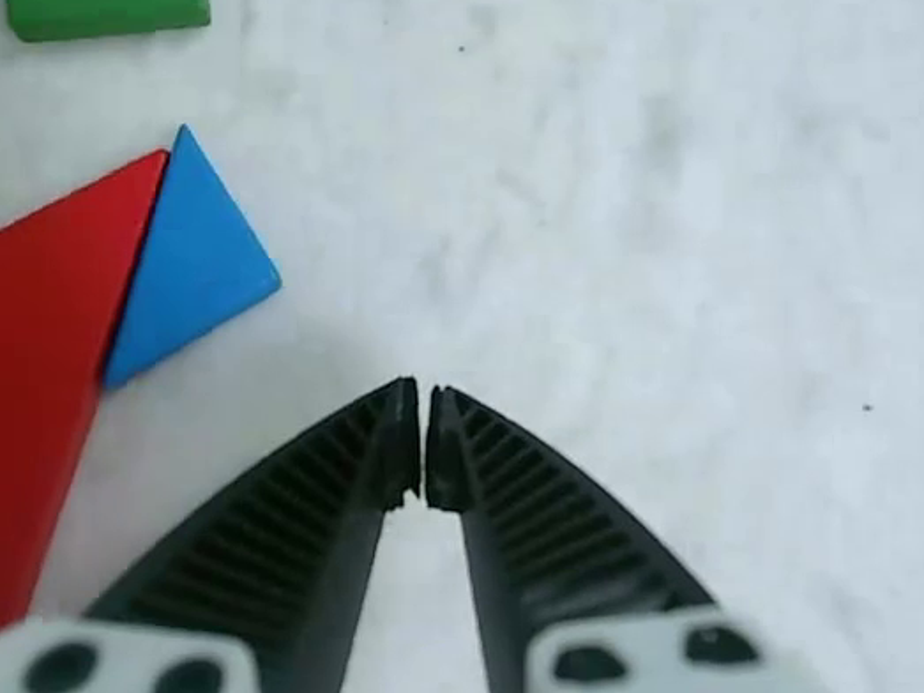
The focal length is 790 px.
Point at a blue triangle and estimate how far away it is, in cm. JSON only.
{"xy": [193, 260], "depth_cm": 18.8}
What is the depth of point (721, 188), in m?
0.227
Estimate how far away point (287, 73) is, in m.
0.215
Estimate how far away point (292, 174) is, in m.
0.210
